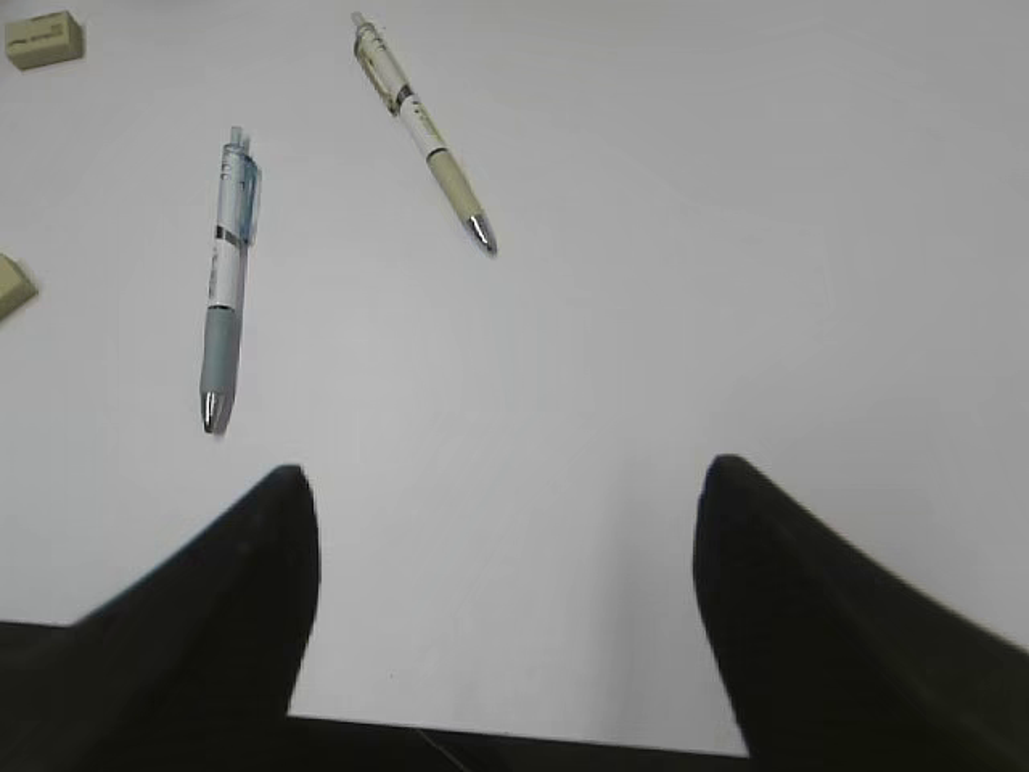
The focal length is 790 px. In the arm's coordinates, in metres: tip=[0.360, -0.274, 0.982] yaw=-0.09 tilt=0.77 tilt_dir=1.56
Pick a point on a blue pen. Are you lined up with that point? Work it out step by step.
Blue pen: pixel (222, 282)
Spot straight below the gripper: (543, 593)
Gap right in the picture ≈ -0.134 m
Gap up in the picture ≈ 0.132 m
Picture right, in the arm's axes = (cos(yaw), sin(yaw)) = (cos(-0.09), sin(-0.09)) = (0.996, -0.090)
Picture up, in the arm's axes = (-sin(yaw), cos(yaw)) = (0.090, 0.996)
Move = gap right × picture right + gap up × picture up = -0.134 × (0.996, -0.090) + 0.132 × (0.090, 0.996) = (-0.122, 0.144) m
Goal = tip + move = (0.360, -0.274) + (-0.122, 0.144) = (0.238, -0.130) m
Distance to move = √((-0.122)² + 0.144²) = 0.189 m
Lined up (within 0.02 m)? 0.189 ≥ 0.02, so no
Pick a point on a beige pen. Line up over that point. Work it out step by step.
Beige pen: pixel (422, 134)
Spot straight below the gripper: (543, 593)
Gap right in the picture ≈ -0.050 m
Gap up in the picture ≈ 0.206 m
Picture right, in the arm's axes = (cos(yaw), sin(yaw)) = (cos(-0.09), sin(-0.09)) = (0.996, -0.090)
Picture up, in the arm's axes = (-sin(yaw), cos(yaw)) = (0.090, 0.996)
Move = gap right × picture right + gap up × picture up = -0.050 × (0.996, -0.090) + 0.206 × (0.090, 0.996) = (-0.031, 0.210) m
Goal = tip + move = (0.360, -0.274) + (-0.031, 0.210) = (0.329, -0.064) m
Distance to move = √((-0.031)² + 0.210²) = 0.212 m
Lined up already (within 0.02 m)? 0.212 ≥ 0.02, so no
